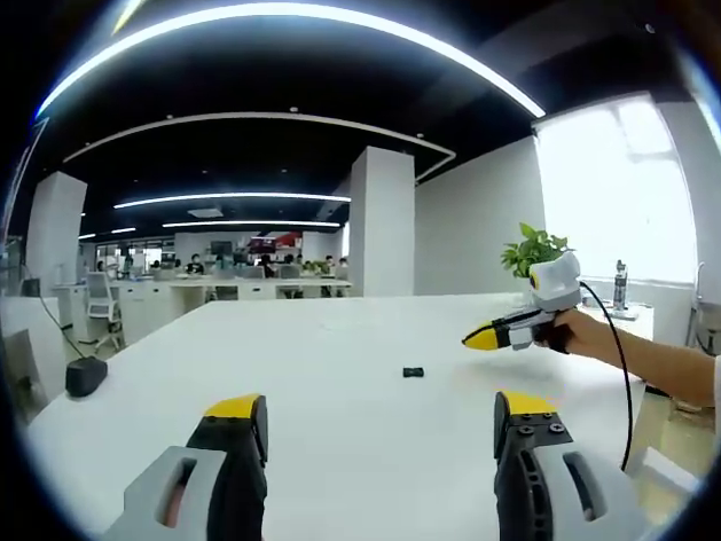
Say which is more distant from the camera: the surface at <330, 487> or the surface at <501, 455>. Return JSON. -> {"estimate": "surface at <330, 487>"}
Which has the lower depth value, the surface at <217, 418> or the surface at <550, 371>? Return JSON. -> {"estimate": "surface at <217, 418>"}
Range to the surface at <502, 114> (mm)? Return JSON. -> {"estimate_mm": 1965}
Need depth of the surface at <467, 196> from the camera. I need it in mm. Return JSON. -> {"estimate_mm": 3048}
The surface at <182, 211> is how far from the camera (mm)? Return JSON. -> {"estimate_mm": 4652}
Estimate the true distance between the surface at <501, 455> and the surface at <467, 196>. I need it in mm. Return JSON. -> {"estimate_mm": 3495}
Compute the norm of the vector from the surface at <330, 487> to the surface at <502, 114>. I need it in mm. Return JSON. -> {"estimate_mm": 3124}
